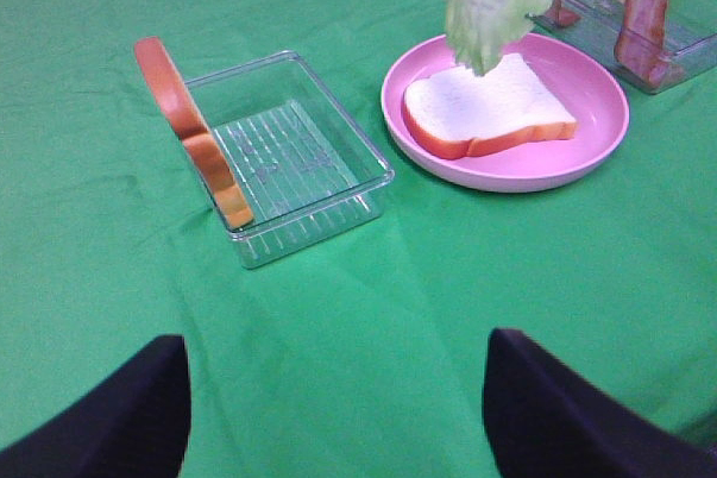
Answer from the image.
At what distance from the camera does the bread at 459,114 appear? (Unit: centimetres) A rough figure will do. Digits only. 51
If I'm looking through this camera, how far away is the plate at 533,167? (Unit: centimetres) A rough figure will do. Digits only. 50
Sideways, where's the bread at 459,114 compared to the fingertips? (Unit: centimetres) A rough figure will do. right by 12
